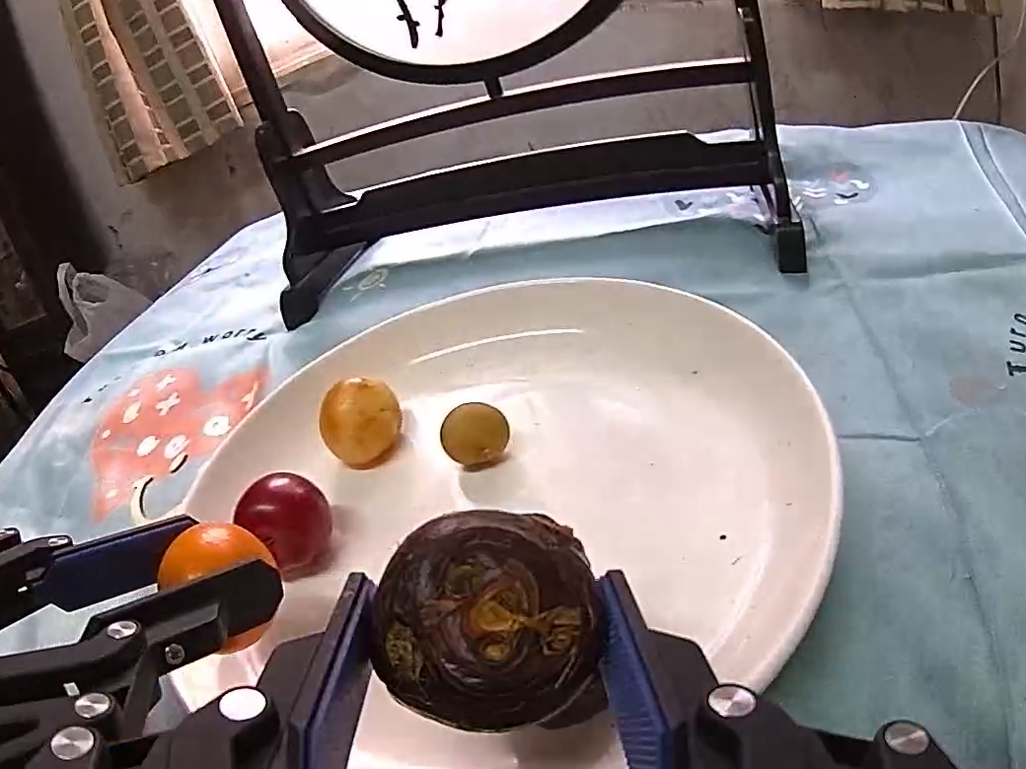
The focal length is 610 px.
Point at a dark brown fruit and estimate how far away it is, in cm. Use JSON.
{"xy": [484, 611], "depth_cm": 10.5}
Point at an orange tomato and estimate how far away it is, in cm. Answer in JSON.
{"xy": [204, 549], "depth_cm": 15.9}
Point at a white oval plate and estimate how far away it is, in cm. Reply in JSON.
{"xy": [671, 434], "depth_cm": 23.5}
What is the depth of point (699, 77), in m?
0.31
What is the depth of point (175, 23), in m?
0.83
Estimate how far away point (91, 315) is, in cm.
100.4
